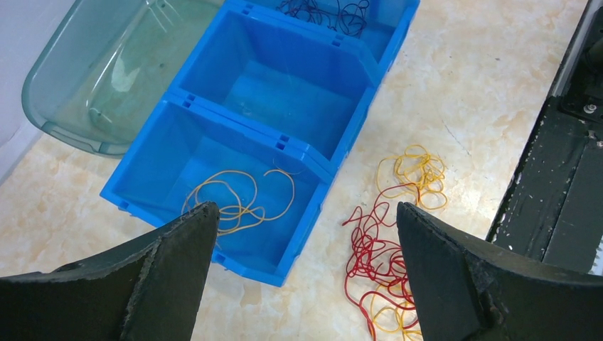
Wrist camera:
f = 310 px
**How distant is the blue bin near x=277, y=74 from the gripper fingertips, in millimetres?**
405 millimetres, roughly.

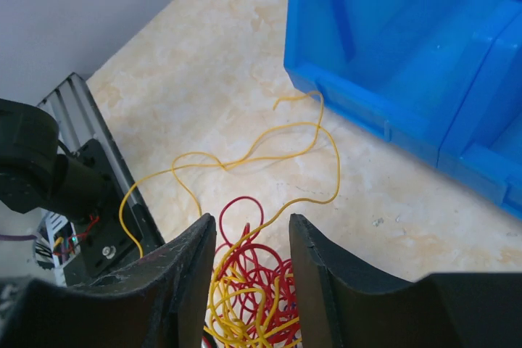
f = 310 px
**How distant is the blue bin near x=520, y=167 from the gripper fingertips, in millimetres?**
154 millimetres, roughly.

